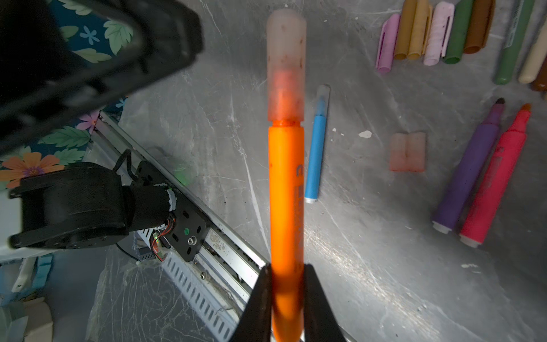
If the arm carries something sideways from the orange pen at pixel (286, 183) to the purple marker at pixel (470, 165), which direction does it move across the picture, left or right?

right

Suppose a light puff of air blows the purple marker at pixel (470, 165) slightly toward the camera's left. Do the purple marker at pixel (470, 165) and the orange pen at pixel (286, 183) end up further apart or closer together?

closer together

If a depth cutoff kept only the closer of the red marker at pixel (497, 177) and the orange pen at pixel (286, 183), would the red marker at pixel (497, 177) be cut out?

yes

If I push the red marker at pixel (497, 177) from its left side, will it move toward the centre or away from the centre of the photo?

away from the centre

